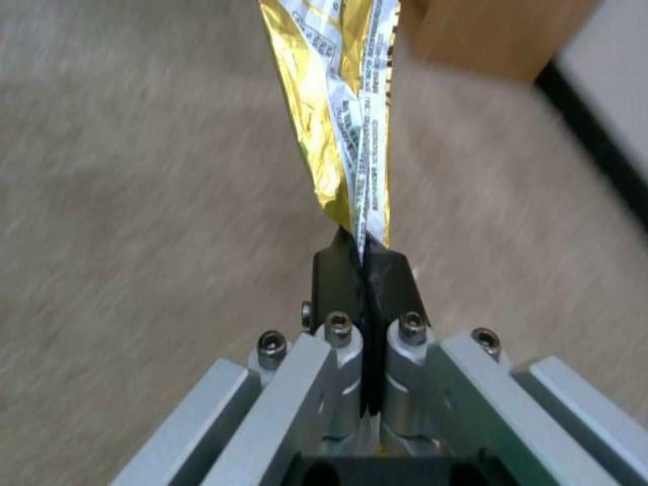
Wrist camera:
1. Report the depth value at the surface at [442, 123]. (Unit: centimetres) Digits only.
47.7
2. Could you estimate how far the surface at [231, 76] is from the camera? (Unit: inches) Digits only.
13.2
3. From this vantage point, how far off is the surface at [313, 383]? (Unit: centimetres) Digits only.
7.3
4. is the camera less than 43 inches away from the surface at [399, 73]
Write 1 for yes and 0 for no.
1
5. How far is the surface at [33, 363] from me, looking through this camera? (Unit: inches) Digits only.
6.7
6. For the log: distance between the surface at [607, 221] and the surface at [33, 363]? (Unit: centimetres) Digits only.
72.6
